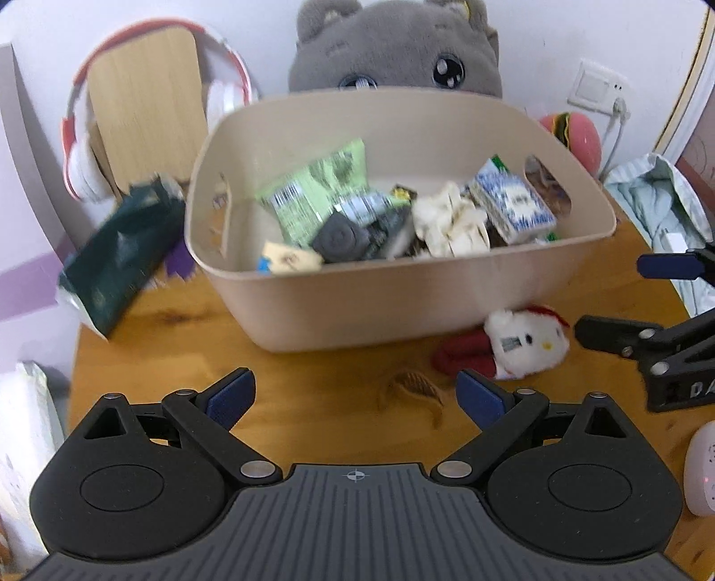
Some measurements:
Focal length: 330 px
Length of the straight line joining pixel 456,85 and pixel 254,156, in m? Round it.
0.23 m

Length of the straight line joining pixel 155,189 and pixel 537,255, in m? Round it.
0.33 m

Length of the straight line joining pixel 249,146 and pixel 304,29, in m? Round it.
0.14 m

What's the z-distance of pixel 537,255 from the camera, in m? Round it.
0.17 m

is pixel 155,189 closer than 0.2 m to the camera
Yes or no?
no

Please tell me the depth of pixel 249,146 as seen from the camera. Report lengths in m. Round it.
0.28 m

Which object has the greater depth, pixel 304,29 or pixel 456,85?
pixel 456,85

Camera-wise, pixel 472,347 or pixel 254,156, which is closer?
pixel 472,347

